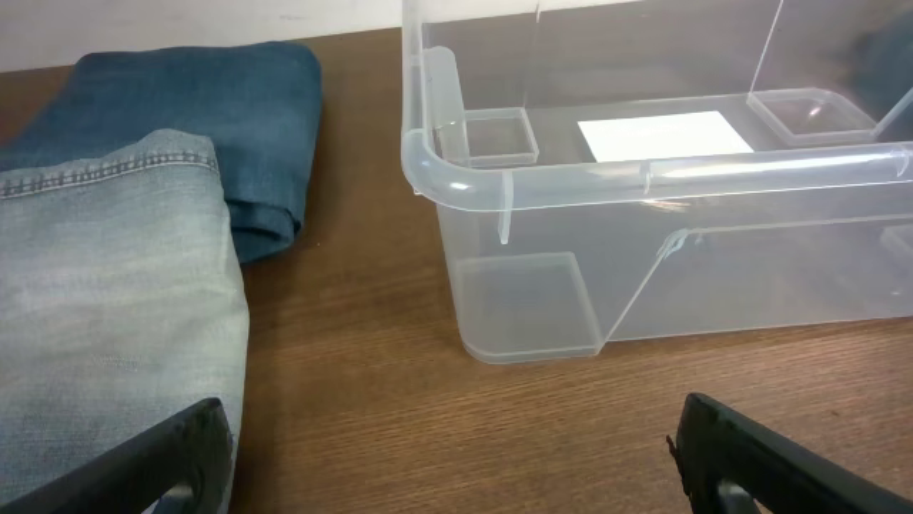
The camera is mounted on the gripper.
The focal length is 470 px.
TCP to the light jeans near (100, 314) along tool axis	0.12 metres
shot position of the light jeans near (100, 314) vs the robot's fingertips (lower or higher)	higher
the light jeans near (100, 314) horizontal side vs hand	left
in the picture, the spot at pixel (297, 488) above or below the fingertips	below
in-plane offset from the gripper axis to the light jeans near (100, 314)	left 0.18 metres, down 0.05 metres
